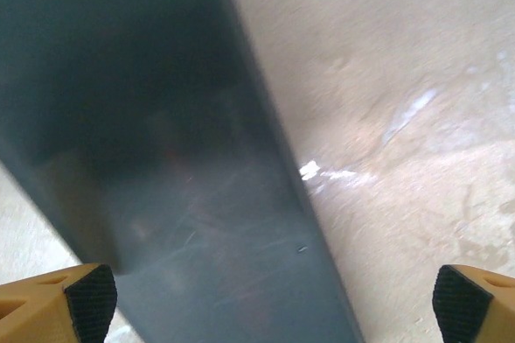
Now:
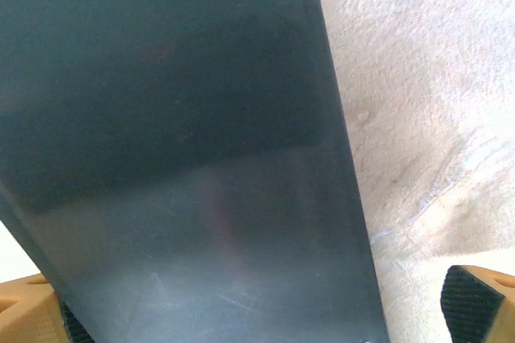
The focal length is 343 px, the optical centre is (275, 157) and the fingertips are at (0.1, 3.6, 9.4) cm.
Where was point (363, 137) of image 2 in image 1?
[339, 79]
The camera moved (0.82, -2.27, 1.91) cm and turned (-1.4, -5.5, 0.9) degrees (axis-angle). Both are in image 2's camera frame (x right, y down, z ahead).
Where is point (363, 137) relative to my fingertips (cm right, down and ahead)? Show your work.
In image 1: (339, 79)
Lens distortion: small
Without the rotation = (339, 79) rotated by (1.4, 5.5, -0.9) degrees = (373, 67)
Disparity in y = 67 − 137 = -70 px
Pixels from centre = 67 − 157 = -90 px
Depth = (focal length × move down − pixels from centre × move ahead) ÷ disparity = (343 × (-2.27) − (-90) × 1.91) ÷ (-70) = (-778.61 − (-171.9)) ÷ (-70) = -606.71 ÷ (-70) = 8.7 cm
Right of the camera = (x − centre x) × depth ÷ focal length = (363 − 275) × 8.7 ÷ 343 = 2.2 cm
Down from the camera = (y − centre y) × depth ÷ focal length = (137 − 157) × 8.7 ÷ 343 = -0.5 cm
From the fingertips = (right, down, depth) − fingertips = (2.2, -0.5, 8.7) − (0.1, 3.6, 9.4) = (2.1, -4.1, -0.7) cm
Is that point where the fingertips would close? no
